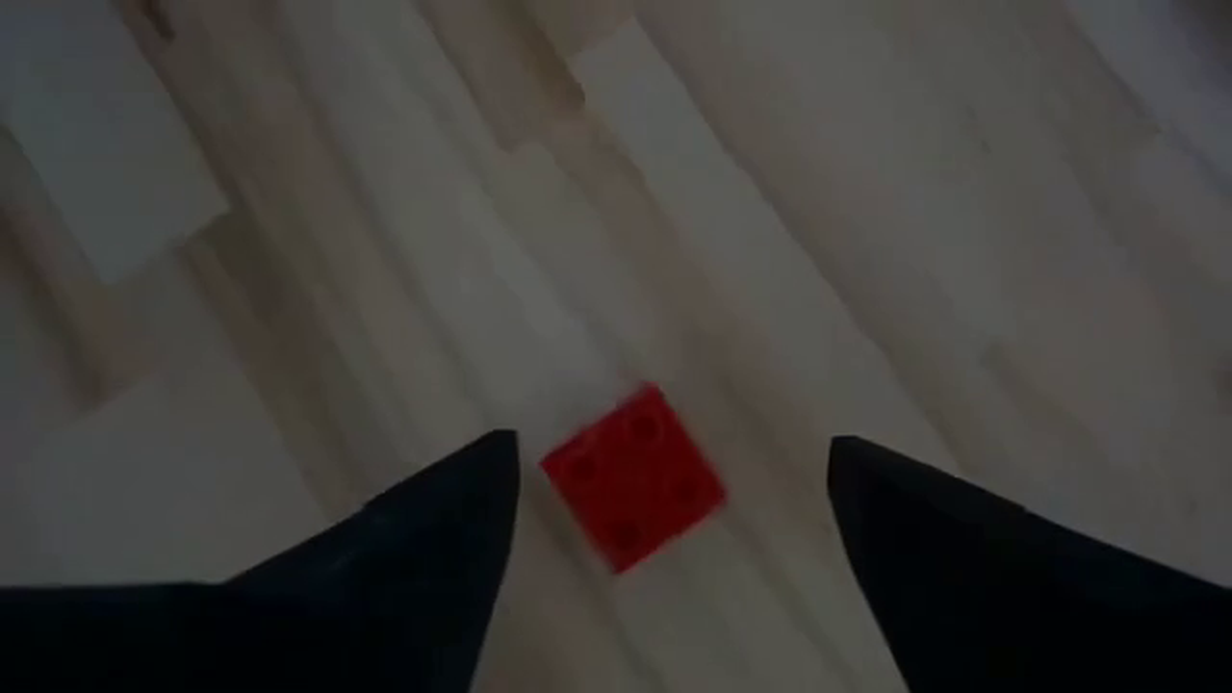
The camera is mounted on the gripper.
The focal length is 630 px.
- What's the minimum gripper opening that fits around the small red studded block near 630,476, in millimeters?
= 32
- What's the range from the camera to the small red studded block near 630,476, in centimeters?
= 14.4
